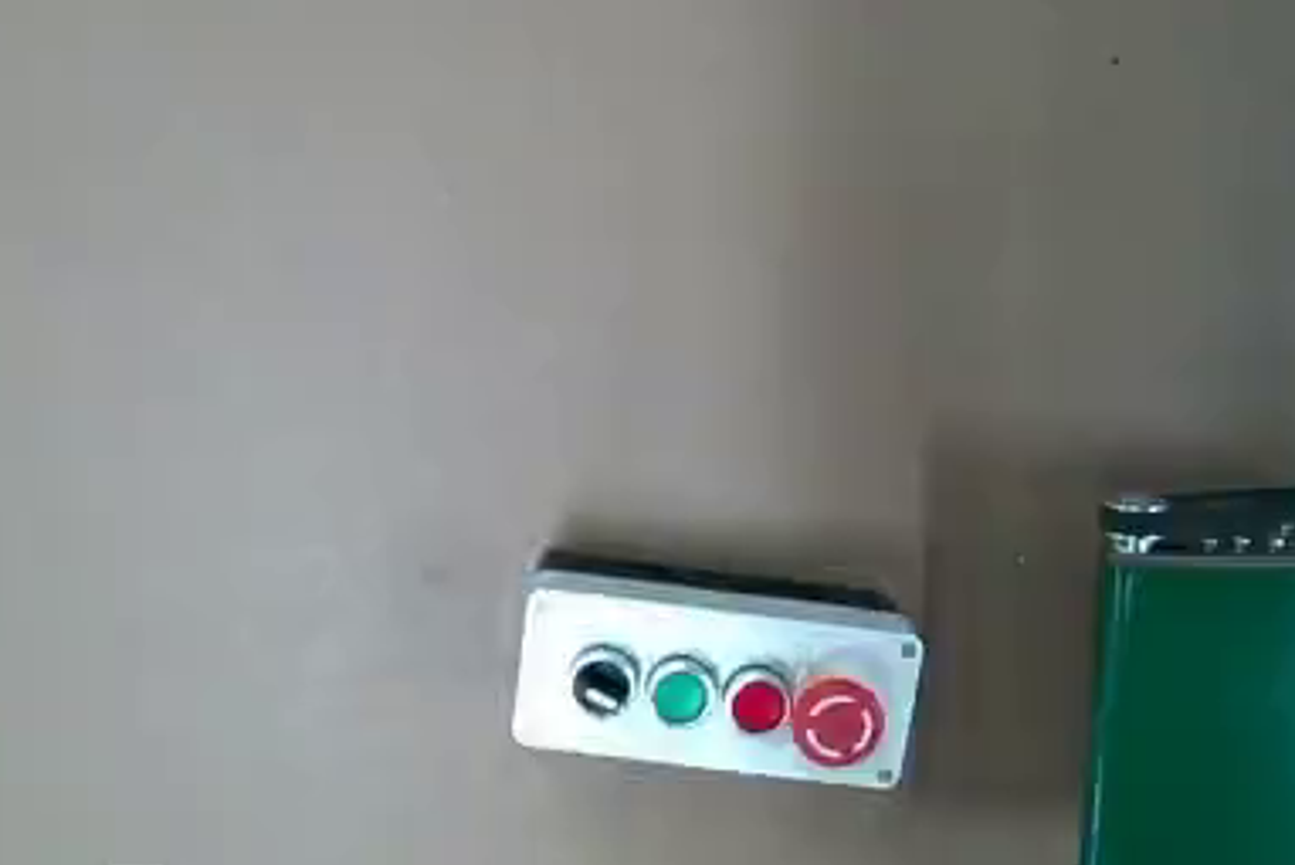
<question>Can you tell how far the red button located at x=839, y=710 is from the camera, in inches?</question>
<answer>approx. 21.5 inches</answer>
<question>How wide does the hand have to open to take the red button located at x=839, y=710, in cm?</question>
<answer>approx. 3.7 centimeters</answer>
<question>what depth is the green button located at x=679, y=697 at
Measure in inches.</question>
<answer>approx. 21.8 inches</answer>
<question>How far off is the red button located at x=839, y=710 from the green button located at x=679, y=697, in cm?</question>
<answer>approx. 6.6 centimeters</answer>
